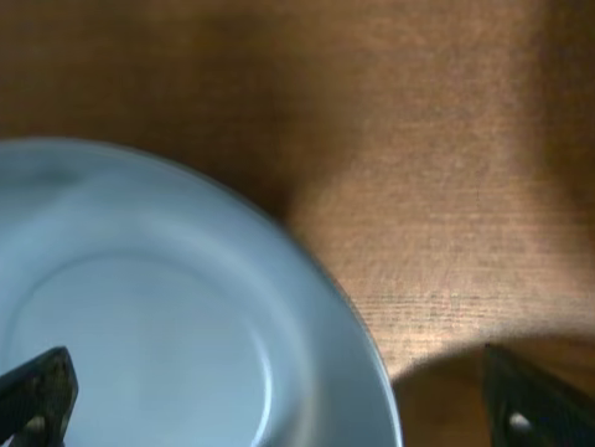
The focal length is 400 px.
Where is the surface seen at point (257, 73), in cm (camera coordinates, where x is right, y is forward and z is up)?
(-1.5, 14.7, 5.5)

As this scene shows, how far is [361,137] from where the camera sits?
151mm

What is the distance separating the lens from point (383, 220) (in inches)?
6.16

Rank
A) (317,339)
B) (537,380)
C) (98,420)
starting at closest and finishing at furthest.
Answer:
(537,380)
(317,339)
(98,420)

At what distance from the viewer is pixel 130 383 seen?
0.168 metres

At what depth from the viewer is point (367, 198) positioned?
155 mm

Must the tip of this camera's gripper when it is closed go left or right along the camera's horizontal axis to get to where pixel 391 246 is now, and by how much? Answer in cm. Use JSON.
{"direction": "right", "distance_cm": 4.3}

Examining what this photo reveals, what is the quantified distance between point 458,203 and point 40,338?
18.0 cm

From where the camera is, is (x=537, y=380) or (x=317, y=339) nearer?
(x=537, y=380)

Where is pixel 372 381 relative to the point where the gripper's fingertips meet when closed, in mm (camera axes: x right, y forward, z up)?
(29, 24, -11)

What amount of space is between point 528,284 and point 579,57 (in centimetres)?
8.3

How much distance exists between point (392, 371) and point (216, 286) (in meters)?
0.080

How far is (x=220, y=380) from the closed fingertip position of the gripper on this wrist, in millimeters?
83

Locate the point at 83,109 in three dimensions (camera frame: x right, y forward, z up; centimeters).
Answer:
(-8.2, 14.8, 4.4)

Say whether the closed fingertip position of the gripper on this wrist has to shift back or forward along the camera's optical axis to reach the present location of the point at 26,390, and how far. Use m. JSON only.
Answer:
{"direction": "back", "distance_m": 0.019}

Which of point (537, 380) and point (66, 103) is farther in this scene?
point (66, 103)

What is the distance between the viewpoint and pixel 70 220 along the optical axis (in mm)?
148

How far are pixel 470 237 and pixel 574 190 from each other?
41 millimetres

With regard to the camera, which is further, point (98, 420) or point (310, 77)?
point (98, 420)

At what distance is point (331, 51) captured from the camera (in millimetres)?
146

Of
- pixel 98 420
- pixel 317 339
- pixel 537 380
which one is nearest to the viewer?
pixel 537 380

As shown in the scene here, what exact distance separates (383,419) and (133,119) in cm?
13.3

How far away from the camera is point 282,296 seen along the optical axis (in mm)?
148

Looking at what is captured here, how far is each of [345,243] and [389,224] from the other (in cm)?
1.8

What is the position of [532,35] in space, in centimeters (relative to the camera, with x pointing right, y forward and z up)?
(8.2, 14.6, 6.6)

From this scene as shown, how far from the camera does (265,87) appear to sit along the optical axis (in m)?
0.148

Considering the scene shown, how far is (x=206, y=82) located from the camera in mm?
147
